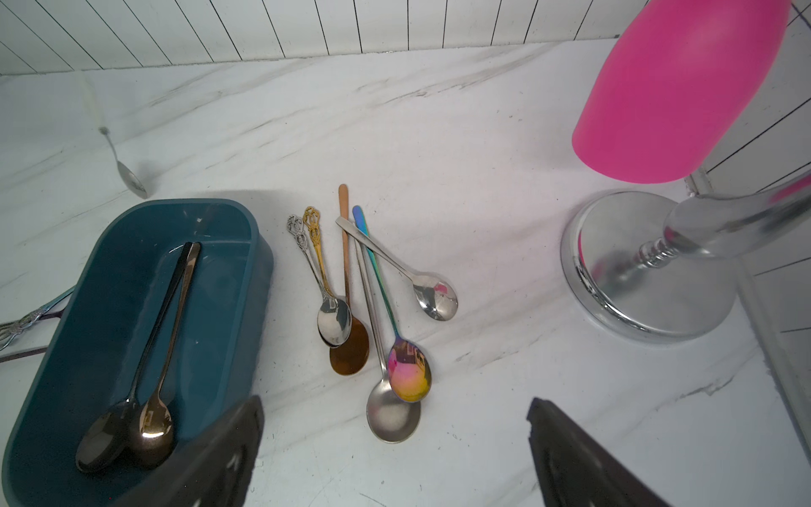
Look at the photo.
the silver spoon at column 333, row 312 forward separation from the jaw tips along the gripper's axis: 16.5 centimetres
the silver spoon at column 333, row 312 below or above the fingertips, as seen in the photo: above
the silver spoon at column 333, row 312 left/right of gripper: left
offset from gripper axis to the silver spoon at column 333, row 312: left: 6.2 centimetres and down: 8.7 centimetres
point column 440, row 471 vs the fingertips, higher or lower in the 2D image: lower
